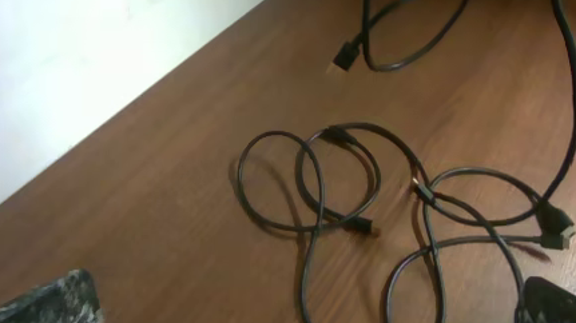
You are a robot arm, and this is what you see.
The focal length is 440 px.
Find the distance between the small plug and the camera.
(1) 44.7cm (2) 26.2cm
(1)
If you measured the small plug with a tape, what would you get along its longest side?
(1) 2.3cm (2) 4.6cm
(2)
